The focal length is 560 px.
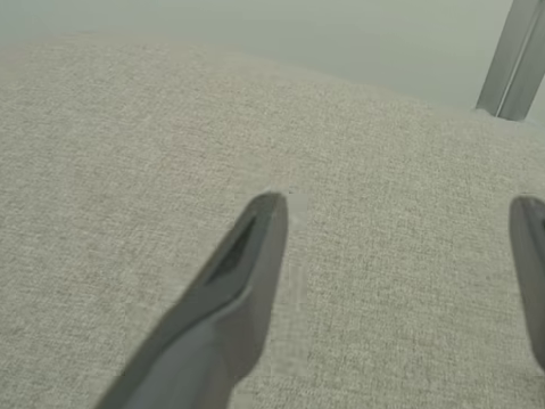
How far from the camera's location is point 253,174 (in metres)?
0.31

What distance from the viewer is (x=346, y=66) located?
0.76 m

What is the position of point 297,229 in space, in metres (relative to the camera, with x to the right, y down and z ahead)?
(0.013, 0.012, 0.280)

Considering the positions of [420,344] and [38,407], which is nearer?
[38,407]

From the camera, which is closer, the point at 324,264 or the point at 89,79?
the point at 324,264

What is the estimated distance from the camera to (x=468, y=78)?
0.72 meters

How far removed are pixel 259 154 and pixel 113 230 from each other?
96 mm

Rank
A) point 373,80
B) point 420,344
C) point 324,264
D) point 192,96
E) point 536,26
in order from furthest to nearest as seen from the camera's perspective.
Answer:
point 373,80 > point 536,26 > point 192,96 > point 324,264 > point 420,344

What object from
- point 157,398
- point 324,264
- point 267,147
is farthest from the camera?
point 267,147

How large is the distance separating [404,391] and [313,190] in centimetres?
12.6

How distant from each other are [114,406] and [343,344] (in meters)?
0.17

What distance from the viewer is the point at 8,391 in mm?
209

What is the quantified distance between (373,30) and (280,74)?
332mm

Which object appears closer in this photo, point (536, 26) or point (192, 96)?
point (192, 96)

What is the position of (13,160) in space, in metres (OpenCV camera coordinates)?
(-0.130, -0.023, 0.310)

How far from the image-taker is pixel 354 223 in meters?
0.29

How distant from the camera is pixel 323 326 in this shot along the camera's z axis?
234mm

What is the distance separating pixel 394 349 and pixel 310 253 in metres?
0.06

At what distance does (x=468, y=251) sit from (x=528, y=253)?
197mm

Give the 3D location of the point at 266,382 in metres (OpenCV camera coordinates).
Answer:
(-0.001, 0.066, 0.214)

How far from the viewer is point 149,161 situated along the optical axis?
315 mm

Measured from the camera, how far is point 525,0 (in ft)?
2.12

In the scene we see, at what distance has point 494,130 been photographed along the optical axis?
0.41 meters
